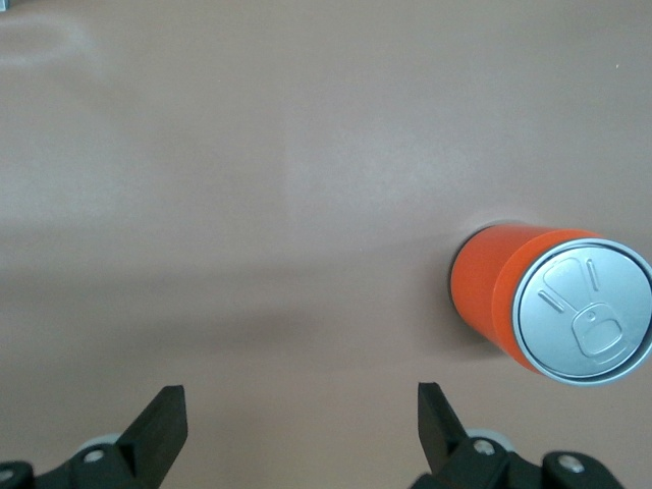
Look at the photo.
Question: How far must the arm move sideways so the gripper is aligned with the orange can in centimeters?
Answer: 26.7 cm right

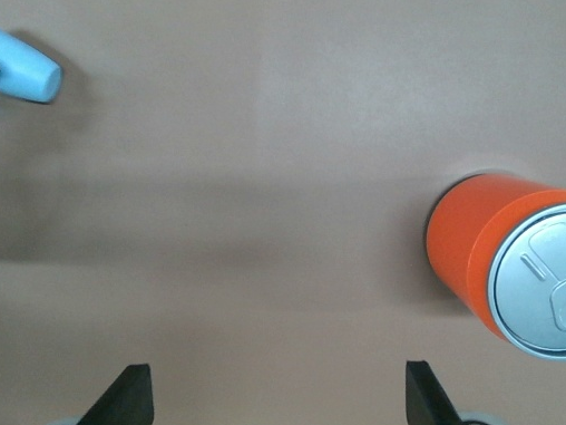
Question: How far must the arm move sideways so the gripper is aligned with the orange can in centimeters?
Answer: 25.6 cm right

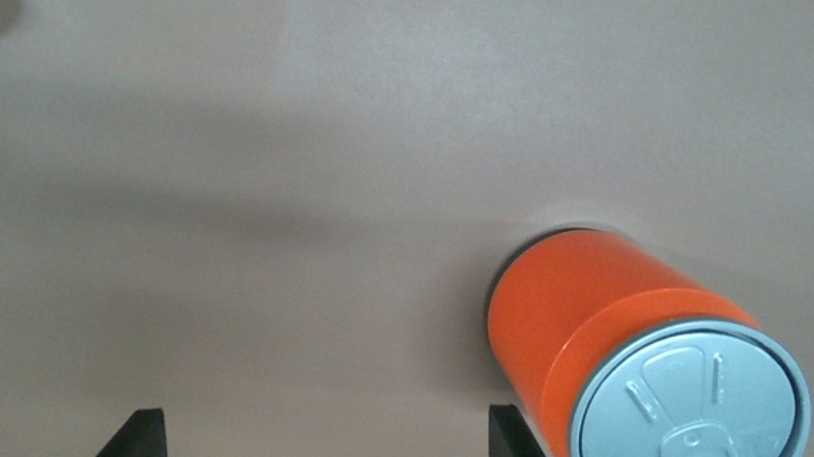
Question: How far must the arm move sideways so the gripper is aligned with the orange can in centimeters?
Answer: 20.7 cm right

